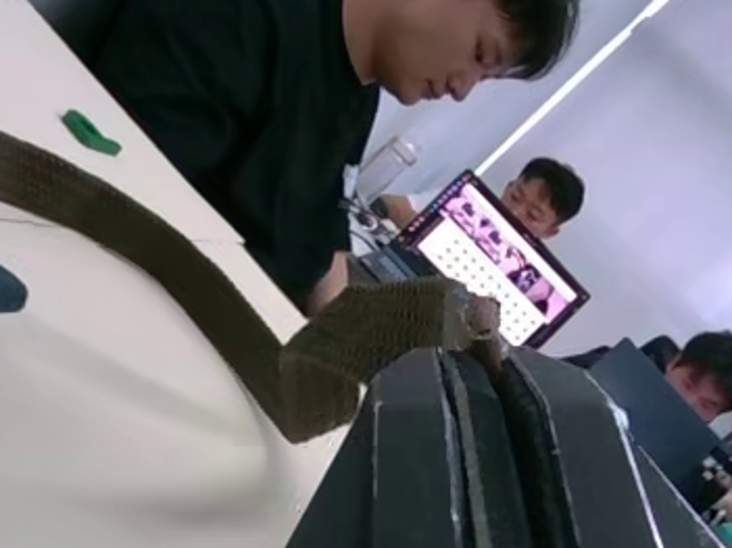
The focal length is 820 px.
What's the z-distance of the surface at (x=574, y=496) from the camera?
~6.2 centimetres
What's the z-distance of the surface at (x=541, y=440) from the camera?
~6.8 centimetres
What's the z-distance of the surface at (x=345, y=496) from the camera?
~6.7 centimetres
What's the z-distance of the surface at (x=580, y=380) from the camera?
~7.7 centimetres
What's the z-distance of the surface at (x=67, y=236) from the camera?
~38.1 centimetres
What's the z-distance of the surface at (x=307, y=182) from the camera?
~96.6 centimetres
